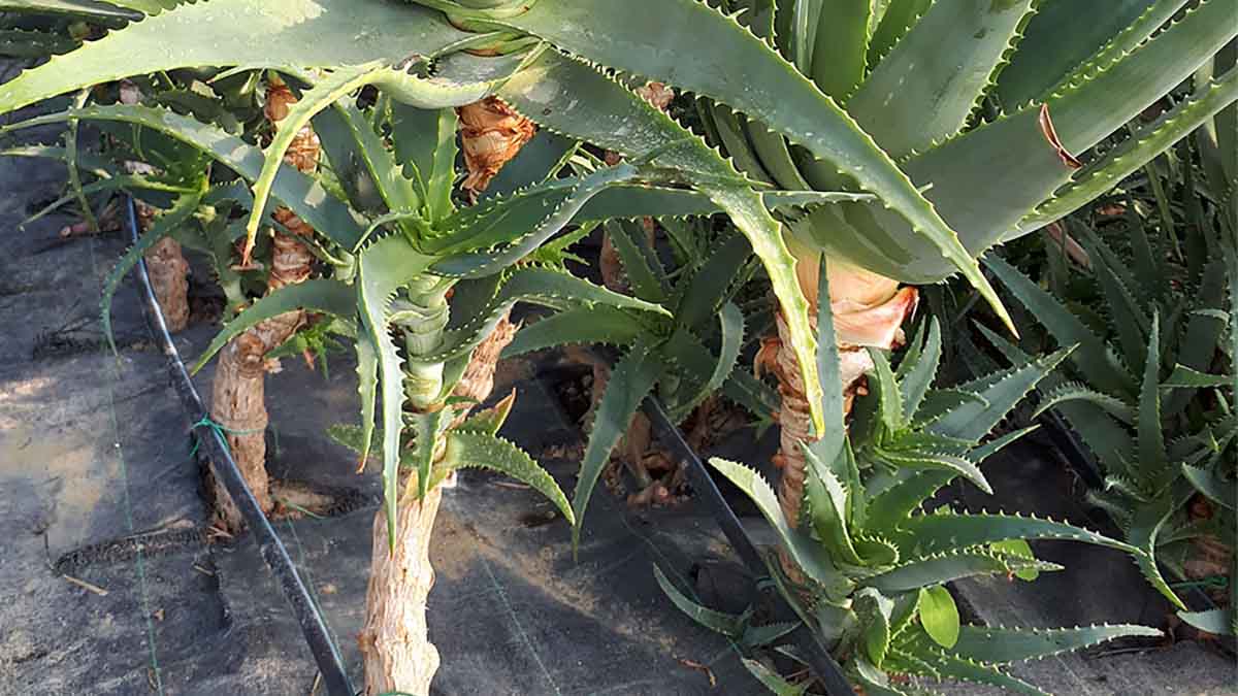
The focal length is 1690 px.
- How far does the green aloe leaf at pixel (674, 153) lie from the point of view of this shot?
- approximately 104 centimetres
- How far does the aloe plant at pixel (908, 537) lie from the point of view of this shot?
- approximately 127 centimetres
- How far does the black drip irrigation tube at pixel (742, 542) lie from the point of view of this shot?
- approximately 143 centimetres
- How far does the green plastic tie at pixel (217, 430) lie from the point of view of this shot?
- approximately 151 centimetres
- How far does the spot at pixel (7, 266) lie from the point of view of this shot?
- approximately 197 centimetres
